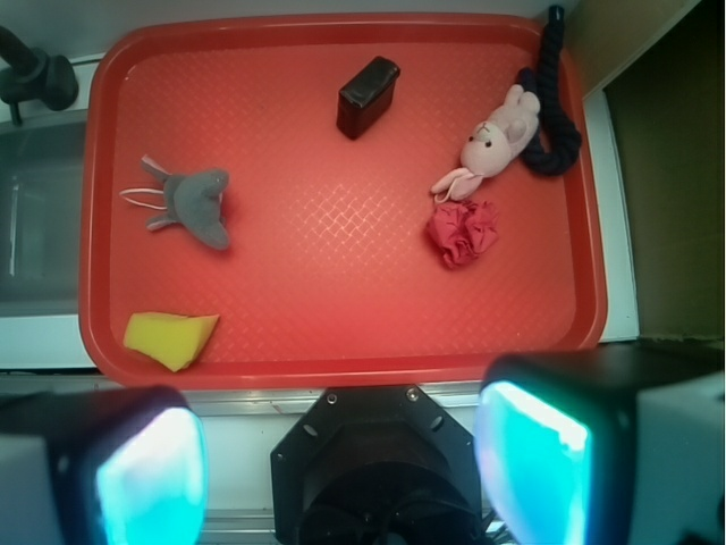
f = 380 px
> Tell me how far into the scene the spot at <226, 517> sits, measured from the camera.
28.9cm
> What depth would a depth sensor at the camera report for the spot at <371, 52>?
31.0cm
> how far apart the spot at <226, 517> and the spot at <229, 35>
39.4cm
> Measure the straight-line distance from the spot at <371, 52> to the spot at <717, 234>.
29.5cm
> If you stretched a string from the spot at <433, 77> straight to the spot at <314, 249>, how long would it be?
17.7cm
